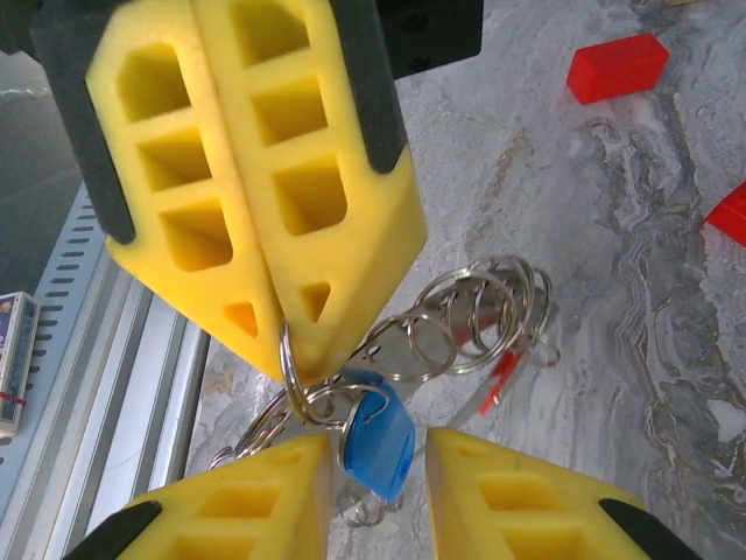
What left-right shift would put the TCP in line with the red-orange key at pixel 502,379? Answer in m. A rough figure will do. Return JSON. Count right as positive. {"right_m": 0.07}
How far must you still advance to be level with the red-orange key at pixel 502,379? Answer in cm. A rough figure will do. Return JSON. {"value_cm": 14}
